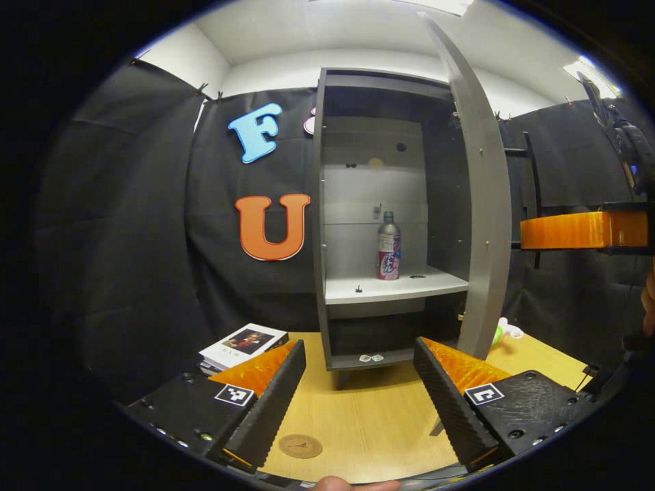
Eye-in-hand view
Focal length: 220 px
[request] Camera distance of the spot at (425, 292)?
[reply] About 40.6 cm
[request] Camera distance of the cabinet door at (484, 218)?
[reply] About 33.8 cm
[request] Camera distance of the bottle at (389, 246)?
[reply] About 52.6 cm
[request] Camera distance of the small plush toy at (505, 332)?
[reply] About 48.3 cm
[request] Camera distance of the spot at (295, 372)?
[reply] About 12.1 cm
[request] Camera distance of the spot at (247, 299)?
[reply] About 85.0 cm
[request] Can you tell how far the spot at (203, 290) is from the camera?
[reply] About 84.7 cm
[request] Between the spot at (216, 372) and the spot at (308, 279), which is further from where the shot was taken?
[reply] The spot at (308, 279)
